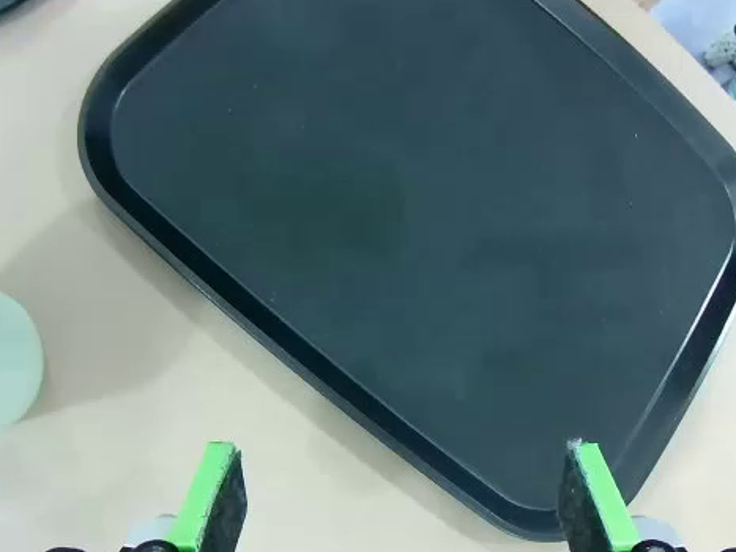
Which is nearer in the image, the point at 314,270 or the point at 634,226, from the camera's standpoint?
the point at 314,270

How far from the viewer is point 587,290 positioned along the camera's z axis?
0.28m

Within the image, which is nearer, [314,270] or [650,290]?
[314,270]

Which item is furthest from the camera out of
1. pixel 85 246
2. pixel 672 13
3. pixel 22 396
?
pixel 672 13

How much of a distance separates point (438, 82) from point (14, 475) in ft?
0.97

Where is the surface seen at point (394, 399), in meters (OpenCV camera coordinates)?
(0.012, 0.057, 0.257)

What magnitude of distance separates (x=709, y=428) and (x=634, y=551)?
255mm

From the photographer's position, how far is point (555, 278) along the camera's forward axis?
0.28 meters

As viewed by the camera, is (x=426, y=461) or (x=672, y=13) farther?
(x=672, y=13)

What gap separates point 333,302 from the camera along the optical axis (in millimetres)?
261

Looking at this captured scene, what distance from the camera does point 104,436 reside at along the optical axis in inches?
9.35

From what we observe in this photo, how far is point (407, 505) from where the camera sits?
0.25 metres

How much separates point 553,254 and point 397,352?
0.10m

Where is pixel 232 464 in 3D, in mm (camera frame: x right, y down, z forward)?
(-30, 41, 117)

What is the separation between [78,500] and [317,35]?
26.2cm

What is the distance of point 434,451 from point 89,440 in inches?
6.38

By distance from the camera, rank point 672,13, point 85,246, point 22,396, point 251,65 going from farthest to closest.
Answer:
point 672,13 > point 251,65 > point 85,246 > point 22,396

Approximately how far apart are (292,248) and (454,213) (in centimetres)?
8.1

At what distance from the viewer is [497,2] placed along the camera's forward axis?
0.998 feet

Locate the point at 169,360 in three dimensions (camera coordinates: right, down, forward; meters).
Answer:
(-0.091, 0.038, 0.248)

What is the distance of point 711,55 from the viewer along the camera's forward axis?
1.38 m

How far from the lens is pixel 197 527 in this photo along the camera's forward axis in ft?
0.31

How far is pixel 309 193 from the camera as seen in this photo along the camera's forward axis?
0.27m
